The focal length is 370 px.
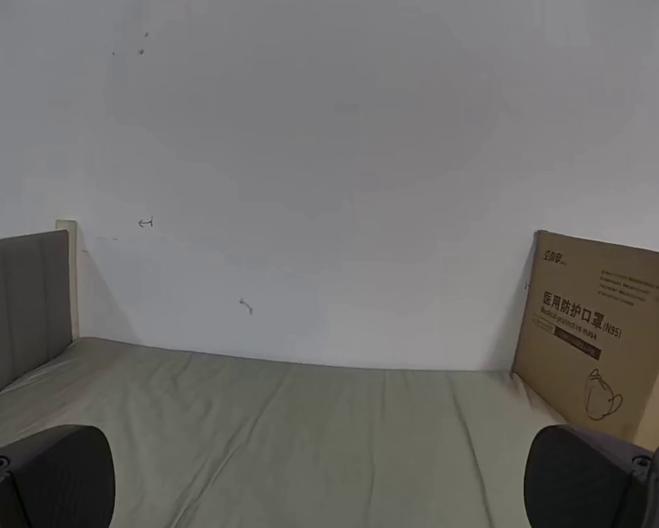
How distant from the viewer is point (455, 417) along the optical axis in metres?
0.857

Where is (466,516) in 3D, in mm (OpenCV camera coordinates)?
(236, 431, 515)

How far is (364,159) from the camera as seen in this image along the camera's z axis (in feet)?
3.474

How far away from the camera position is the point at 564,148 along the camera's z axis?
109.3 centimetres

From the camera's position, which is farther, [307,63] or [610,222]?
[610,222]

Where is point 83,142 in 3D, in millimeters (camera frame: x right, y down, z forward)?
(-785, -388, 978)

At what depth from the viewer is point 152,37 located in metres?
0.944

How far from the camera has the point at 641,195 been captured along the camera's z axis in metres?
1.146

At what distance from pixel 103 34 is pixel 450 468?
155.4cm

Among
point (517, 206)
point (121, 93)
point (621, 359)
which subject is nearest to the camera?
point (621, 359)

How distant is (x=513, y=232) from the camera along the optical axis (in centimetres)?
113.0

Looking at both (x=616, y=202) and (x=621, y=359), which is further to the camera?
(x=616, y=202)

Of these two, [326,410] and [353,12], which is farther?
[353,12]

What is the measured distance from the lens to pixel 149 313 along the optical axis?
1.080m

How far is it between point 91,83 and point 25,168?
1.247ft

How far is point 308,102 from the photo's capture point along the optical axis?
1021 millimetres

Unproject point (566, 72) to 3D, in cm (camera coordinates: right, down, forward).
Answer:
(85.4, -67.9, 104.3)

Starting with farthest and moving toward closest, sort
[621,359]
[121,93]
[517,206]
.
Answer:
1. [517,206]
2. [121,93]
3. [621,359]

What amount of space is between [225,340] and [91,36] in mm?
1119

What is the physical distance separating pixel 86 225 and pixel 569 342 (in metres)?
1.516

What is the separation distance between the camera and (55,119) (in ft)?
3.130

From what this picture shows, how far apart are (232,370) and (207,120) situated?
734 mm

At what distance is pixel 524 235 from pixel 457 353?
455 millimetres
